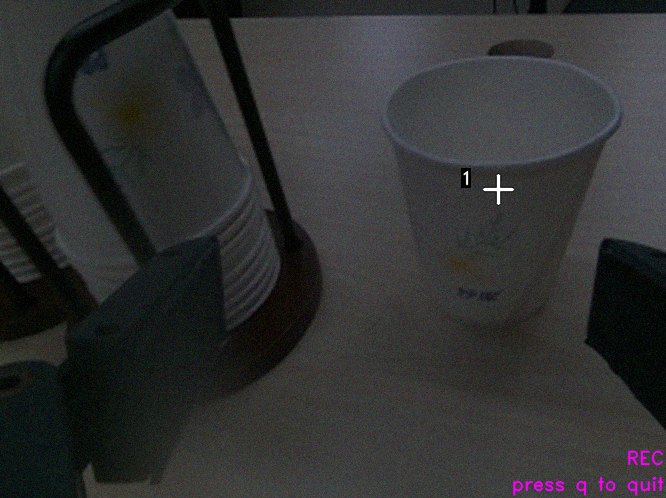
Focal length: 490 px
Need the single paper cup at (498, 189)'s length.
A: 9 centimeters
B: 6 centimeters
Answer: A
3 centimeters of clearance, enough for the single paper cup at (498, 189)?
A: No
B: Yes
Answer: A
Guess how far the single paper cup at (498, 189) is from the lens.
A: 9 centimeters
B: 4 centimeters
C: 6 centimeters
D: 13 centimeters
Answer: D
